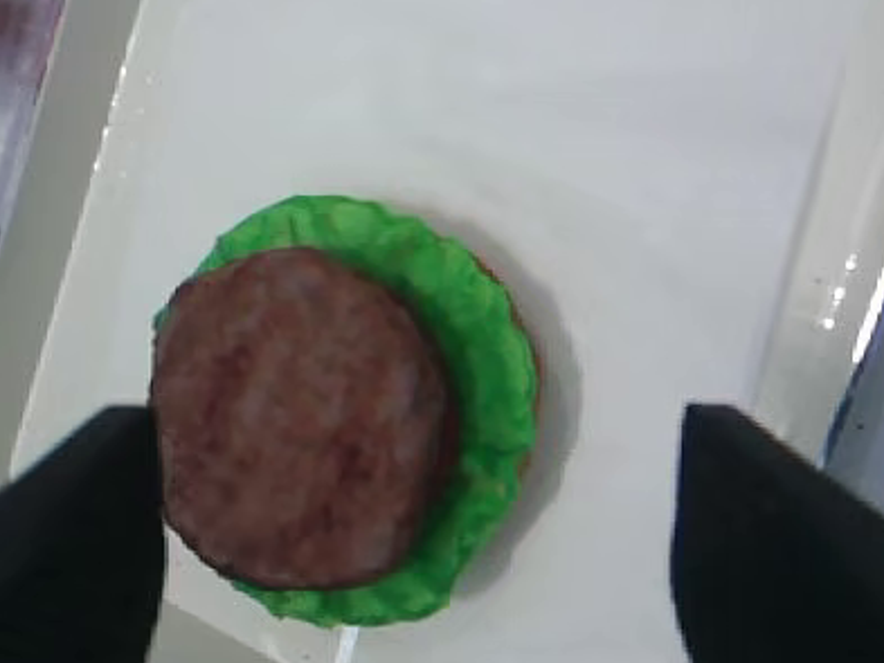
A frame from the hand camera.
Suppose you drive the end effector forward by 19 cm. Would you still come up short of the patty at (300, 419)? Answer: No.
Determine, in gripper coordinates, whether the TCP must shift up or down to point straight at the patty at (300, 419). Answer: Down.
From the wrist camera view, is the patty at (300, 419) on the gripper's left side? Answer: Yes.
